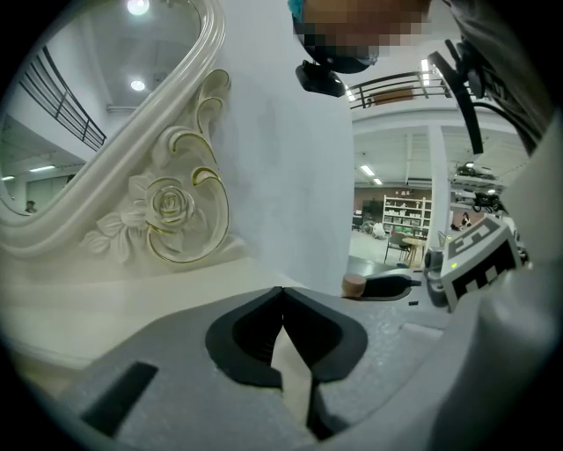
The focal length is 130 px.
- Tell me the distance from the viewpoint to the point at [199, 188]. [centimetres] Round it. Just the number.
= 17
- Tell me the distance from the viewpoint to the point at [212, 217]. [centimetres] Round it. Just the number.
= 19
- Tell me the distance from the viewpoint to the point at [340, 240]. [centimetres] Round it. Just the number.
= 62
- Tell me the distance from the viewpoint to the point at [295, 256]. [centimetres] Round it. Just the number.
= 39
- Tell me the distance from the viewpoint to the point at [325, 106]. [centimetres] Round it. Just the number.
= 41
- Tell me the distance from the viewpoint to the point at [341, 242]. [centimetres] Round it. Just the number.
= 63
